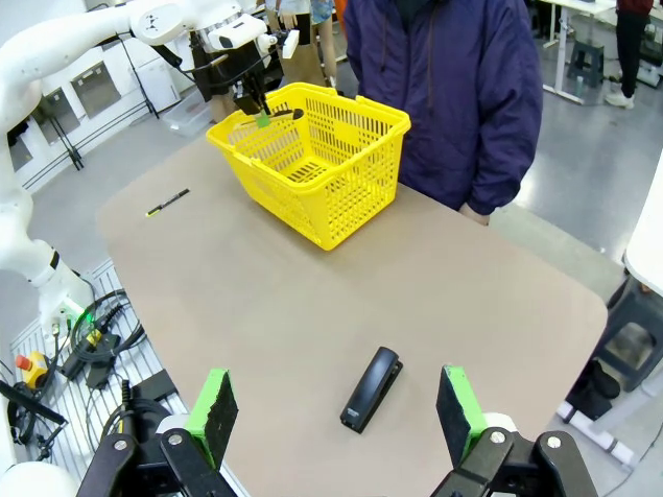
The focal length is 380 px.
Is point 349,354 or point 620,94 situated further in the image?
point 620,94

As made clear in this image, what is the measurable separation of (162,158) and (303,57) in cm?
166.3

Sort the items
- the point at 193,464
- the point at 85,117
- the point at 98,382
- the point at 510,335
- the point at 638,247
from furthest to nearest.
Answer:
the point at 85,117 → the point at 98,382 → the point at 638,247 → the point at 510,335 → the point at 193,464

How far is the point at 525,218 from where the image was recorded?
1.82 meters

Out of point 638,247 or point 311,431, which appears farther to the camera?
point 638,247

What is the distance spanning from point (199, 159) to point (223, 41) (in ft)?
1.89

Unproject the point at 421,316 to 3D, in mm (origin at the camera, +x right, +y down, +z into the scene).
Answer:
(141, 107, 576)

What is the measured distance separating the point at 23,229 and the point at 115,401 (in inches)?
18.76

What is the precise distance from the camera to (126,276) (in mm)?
772

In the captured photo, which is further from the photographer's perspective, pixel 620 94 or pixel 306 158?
pixel 620 94

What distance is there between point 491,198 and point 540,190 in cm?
153.1

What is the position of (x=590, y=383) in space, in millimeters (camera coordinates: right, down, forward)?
(971, 499, 1120)

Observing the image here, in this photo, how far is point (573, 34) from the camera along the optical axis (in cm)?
330.8

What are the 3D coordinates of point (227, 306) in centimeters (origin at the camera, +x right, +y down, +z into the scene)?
(-18.9, 10.4, 66.3)

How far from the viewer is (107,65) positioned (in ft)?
10.92

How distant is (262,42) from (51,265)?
77.8 cm

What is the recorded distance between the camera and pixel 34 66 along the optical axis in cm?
43.8

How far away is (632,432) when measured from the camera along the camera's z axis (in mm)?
974

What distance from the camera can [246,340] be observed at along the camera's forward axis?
606mm

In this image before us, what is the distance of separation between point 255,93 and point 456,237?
44.6cm

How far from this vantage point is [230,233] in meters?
0.80

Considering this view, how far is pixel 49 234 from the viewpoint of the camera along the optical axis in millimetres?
2697

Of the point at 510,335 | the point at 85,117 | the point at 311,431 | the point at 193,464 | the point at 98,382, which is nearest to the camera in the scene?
the point at 193,464
